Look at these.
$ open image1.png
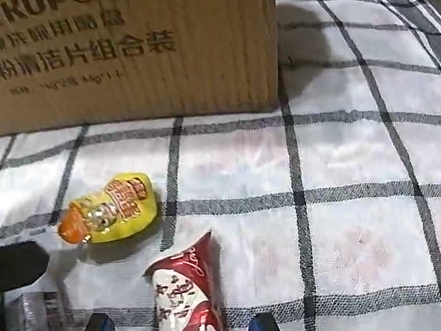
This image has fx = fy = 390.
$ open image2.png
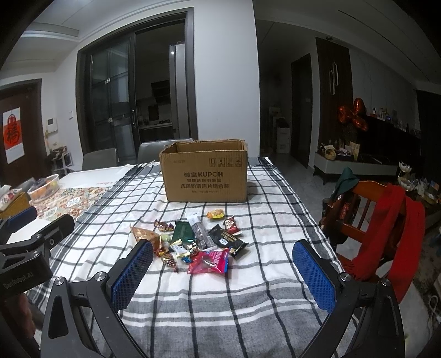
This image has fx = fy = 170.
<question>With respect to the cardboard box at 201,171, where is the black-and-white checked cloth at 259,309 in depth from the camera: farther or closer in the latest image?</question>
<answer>closer</answer>
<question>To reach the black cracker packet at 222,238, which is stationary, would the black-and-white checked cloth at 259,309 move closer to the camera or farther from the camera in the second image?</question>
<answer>farther</answer>
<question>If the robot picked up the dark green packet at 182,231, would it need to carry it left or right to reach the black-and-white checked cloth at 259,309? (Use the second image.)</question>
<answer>right</answer>
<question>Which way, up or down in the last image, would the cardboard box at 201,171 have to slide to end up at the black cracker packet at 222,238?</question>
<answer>down</answer>
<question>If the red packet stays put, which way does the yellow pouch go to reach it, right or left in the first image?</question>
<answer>right</answer>
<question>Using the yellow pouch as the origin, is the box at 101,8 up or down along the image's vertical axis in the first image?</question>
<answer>up</answer>
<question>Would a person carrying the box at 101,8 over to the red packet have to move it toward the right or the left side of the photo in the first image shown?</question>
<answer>right</answer>
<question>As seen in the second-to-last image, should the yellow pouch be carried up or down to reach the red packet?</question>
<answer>down</answer>
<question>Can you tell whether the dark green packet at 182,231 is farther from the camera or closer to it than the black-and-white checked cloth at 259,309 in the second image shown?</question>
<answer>farther</answer>
